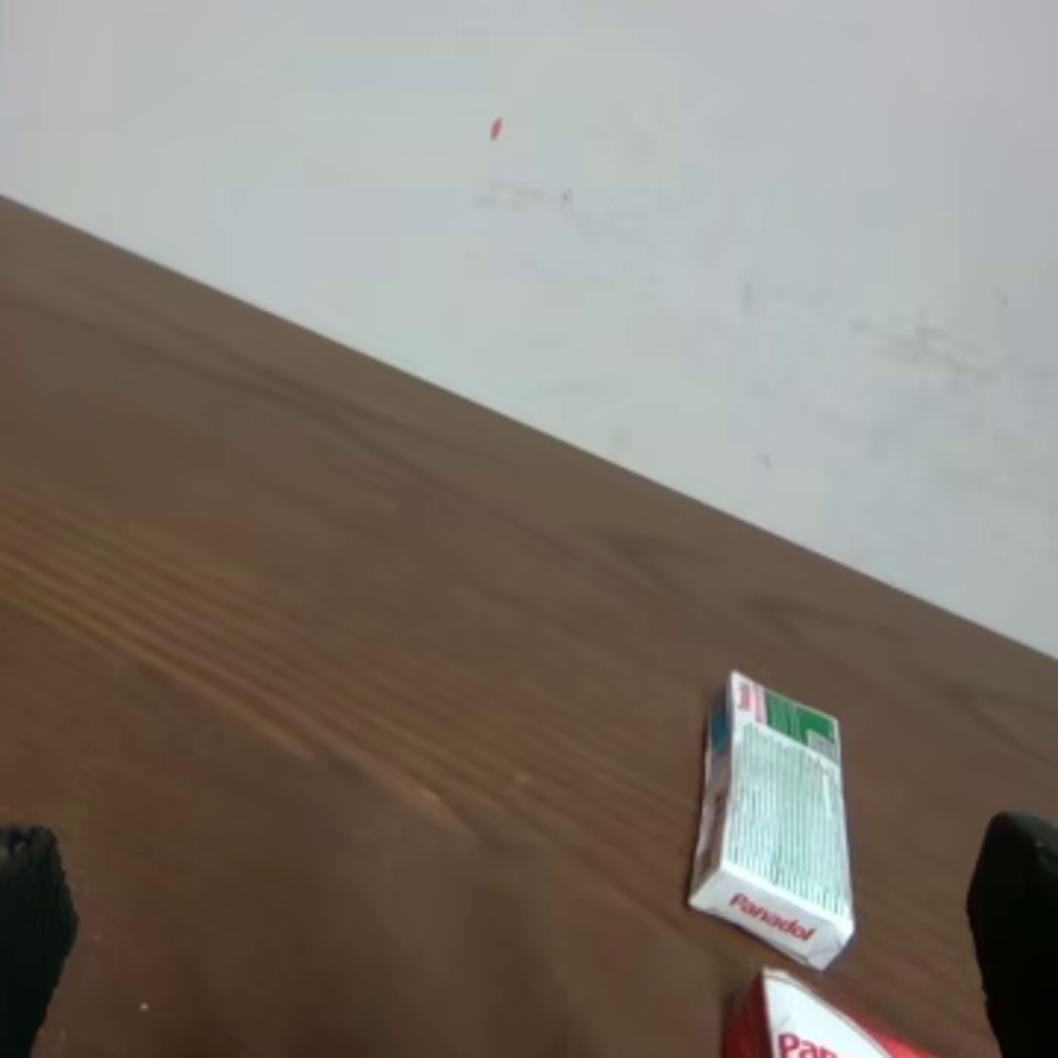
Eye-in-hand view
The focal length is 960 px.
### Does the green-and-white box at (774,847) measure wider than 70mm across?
No

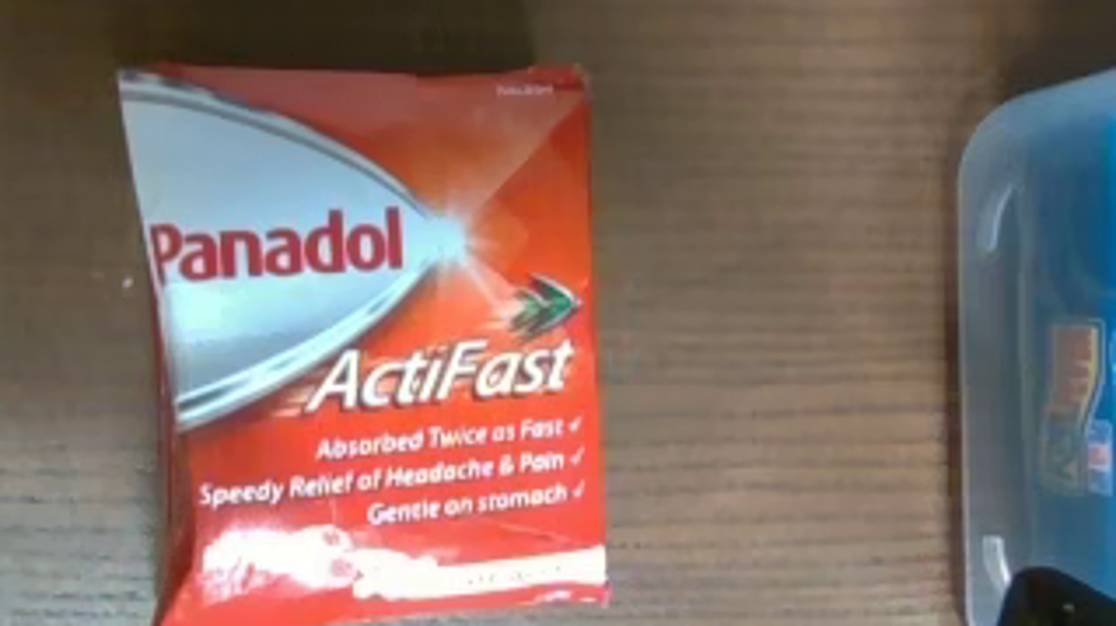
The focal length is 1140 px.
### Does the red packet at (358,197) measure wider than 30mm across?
Yes

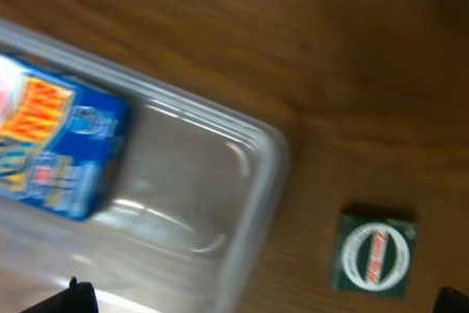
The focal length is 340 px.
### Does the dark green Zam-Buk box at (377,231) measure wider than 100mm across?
No

